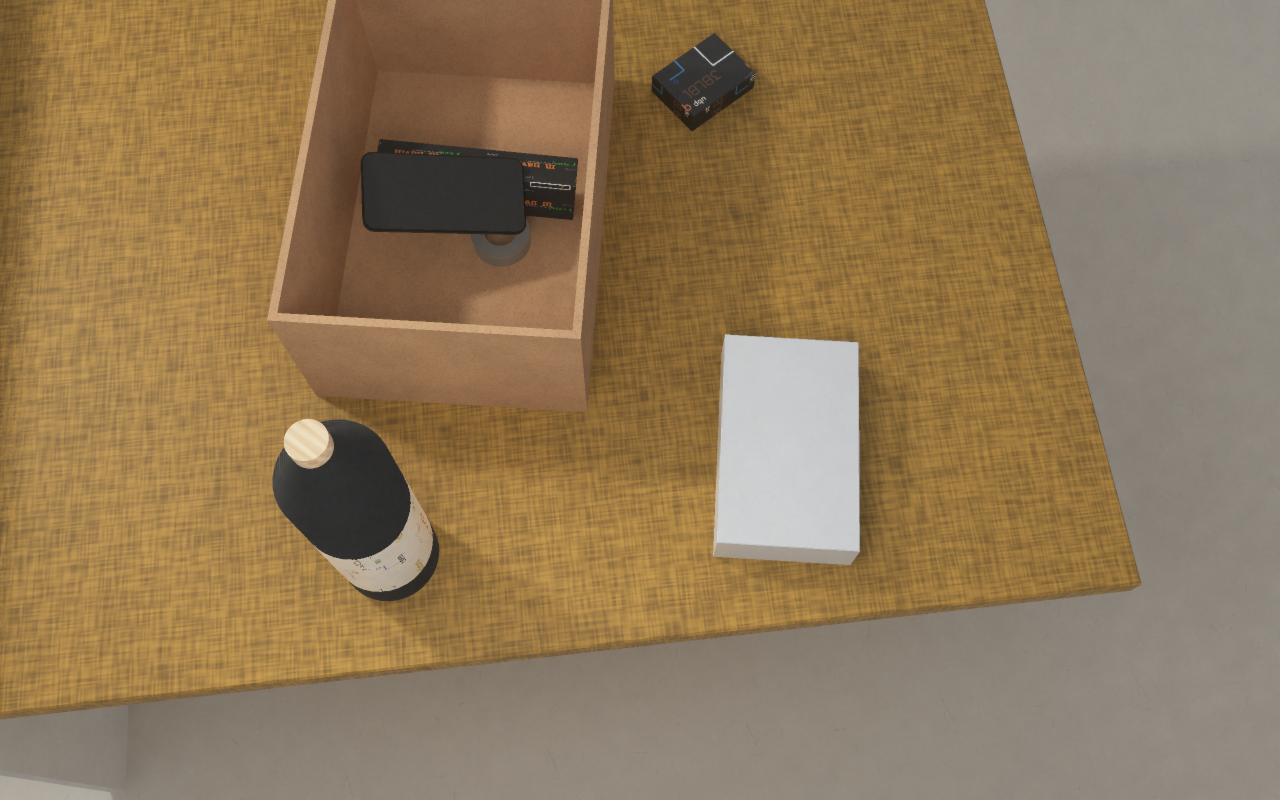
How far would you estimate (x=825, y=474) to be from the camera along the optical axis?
42.51 inches

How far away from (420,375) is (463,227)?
0.499 ft

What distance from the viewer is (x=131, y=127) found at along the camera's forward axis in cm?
126.6

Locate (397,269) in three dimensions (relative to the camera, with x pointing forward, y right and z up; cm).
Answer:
(120.5, -24.2, 13.0)

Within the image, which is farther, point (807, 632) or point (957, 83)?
point (807, 632)

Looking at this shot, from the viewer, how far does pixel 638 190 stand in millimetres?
1244

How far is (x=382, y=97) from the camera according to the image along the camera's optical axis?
1.279m

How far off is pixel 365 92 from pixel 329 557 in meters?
0.530

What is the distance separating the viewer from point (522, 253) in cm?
120.2

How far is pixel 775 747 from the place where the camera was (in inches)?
65.21

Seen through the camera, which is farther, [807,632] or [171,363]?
[807,632]

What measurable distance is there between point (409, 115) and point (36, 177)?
0.386 meters

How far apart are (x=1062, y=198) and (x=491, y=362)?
126.8 cm

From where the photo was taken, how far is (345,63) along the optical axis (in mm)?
1164

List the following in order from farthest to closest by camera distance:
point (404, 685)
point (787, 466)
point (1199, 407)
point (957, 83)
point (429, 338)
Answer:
point (1199, 407) → point (404, 685) → point (957, 83) → point (787, 466) → point (429, 338)

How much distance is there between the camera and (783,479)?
3.536 feet

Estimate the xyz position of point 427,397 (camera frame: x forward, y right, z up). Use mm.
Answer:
(1144, -201, 2)

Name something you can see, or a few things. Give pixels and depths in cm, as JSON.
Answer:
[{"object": "phone", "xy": [442, 194], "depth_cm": 113.8}]
